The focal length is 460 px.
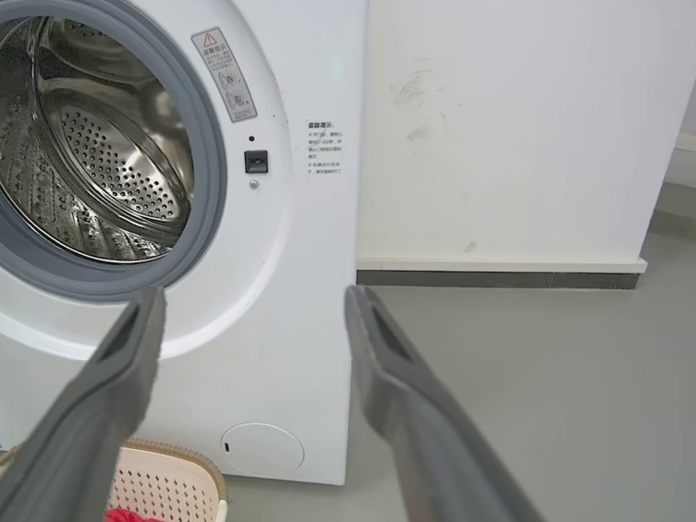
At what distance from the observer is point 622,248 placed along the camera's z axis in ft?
3.729

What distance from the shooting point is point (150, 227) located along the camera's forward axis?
81.6cm

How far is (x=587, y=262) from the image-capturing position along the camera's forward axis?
3.757 ft

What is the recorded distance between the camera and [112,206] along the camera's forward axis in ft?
2.588

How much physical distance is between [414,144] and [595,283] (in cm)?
53.5

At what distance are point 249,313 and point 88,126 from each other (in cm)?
54.2

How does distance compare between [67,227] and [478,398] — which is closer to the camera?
[67,227]

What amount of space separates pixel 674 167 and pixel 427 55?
95.6cm

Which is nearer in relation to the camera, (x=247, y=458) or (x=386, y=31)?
(x=247, y=458)

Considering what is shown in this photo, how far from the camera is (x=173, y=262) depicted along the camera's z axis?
0.476 meters

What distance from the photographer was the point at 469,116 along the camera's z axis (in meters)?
0.992

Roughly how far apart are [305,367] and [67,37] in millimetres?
681

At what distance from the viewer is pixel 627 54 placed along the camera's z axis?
0.949 meters

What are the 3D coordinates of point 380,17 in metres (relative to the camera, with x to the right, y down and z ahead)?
(0.056, -0.455, 0.895)

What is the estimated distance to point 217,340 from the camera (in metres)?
0.509

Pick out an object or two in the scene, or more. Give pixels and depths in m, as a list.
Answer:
- bare white wall (491,84): 0.966 m

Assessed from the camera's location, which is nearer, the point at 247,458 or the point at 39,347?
the point at 39,347

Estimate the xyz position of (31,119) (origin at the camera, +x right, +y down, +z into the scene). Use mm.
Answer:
(-553, -255, 718)
